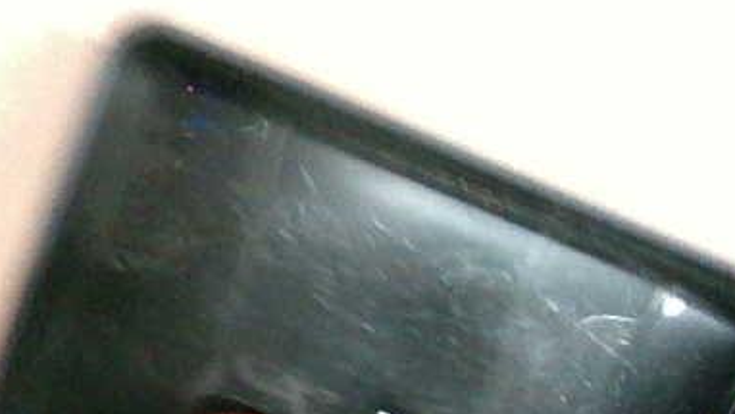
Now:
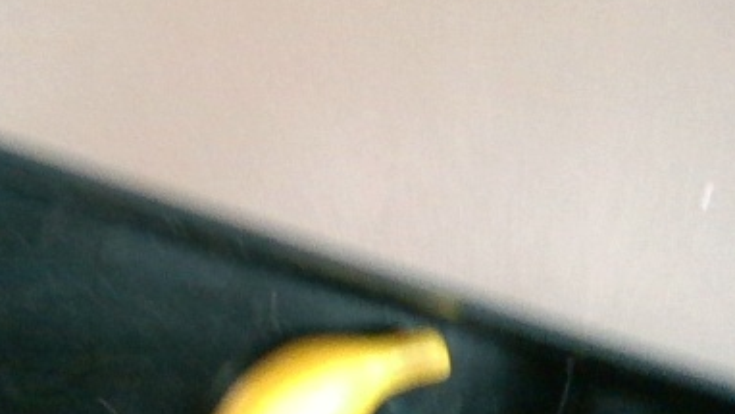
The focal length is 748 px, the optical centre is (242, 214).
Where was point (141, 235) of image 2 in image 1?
[413, 184]
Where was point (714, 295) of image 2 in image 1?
out of view
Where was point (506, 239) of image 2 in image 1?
[732, 212]
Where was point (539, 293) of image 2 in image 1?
out of view
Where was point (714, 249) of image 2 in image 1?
out of view
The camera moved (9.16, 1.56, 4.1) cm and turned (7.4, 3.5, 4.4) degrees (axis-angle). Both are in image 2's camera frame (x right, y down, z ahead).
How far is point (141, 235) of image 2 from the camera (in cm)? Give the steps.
Same point in image 1: (413, 184)
Lens distortion: small
Without the rotation = (413, 184) rotated by (-7.4, -3.5, -4.4) degrees = (367, 269)
Parallax in x = 367 − 141 = 226 px
Pixels from centre = 367 − 242 = 125 px
Depth = (focal length × move right − pixels from centre × move ahead) / parallax = (748 × 9.16 − 125 × 4.1) / 226 = (6851.68 − 512.5) / 226 = 6339.18 / 226 = 28.0 cm
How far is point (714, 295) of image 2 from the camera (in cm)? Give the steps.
Same point in image 1: out of view, so can't triangulate
Depth by eye ≈ 30.5 cm
